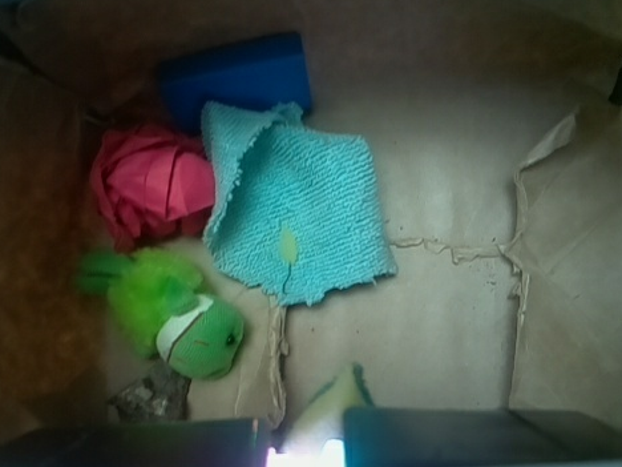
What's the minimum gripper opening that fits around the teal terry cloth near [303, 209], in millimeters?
roughly 66 millimeters

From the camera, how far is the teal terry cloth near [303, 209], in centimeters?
About 18.4 centimeters from the camera.

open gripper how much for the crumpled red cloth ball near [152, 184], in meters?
Around 0.047 meters, I'd say.

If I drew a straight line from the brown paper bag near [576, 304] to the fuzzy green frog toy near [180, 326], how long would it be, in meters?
That's roughly 0.167 meters.

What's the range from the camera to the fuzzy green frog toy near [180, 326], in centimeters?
Roughly 17.0 centimeters.

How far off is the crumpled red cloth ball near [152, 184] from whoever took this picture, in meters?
I'd estimate 0.165 meters.

